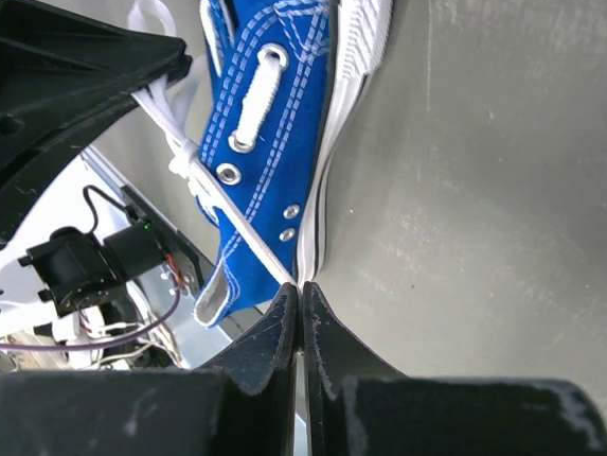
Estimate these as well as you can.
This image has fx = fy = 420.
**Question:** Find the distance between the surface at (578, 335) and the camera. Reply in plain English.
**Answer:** Estimated at 152 millimeters.

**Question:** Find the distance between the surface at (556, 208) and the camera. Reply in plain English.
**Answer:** Estimated at 137 millimeters.

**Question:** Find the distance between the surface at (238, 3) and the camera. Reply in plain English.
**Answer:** Estimated at 150 millimeters.

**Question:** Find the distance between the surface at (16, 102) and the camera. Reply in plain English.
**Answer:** Estimated at 179 millimeters.

